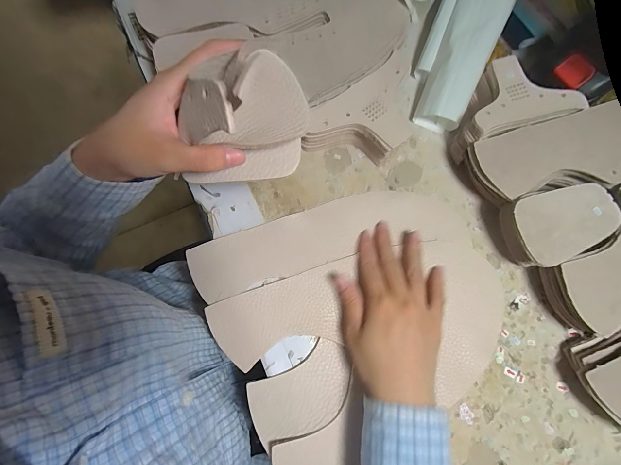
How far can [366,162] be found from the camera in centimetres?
35.0

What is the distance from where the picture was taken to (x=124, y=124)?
20.5cm

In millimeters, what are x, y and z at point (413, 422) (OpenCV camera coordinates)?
(75, 138, 224)

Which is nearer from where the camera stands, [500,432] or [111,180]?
[111,180]

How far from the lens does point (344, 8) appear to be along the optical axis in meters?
0.339

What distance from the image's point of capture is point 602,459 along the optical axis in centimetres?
27.7

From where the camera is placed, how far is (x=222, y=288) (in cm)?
31.1

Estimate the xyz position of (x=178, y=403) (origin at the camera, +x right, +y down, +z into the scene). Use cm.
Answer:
(-9.5, 12.3, 22.2)

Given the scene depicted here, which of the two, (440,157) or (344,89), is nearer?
(344,89)

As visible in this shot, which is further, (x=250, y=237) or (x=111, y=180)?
(x=250, y=237)

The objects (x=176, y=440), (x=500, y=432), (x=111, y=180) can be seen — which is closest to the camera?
(x=176, y=440)

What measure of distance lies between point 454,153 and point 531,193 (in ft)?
0.290

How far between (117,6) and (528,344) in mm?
620

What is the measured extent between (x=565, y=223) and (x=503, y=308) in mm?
98

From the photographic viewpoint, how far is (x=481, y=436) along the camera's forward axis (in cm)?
28.2

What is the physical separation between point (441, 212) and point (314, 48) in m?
0.222

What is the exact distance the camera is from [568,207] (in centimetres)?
28.2

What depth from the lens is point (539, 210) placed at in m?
0.281

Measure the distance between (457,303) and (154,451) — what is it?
10.98 inches

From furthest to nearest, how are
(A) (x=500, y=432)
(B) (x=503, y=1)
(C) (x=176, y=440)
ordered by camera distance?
1. (B) (x=503, y=1)
2. (A) (x=500, y=432)
3. (C) (x=176, y=440)

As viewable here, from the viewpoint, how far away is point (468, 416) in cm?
28.5

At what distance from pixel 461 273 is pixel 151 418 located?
295 millimetres

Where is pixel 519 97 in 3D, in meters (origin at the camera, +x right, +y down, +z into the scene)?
(0.214, -0.138, 0.315)
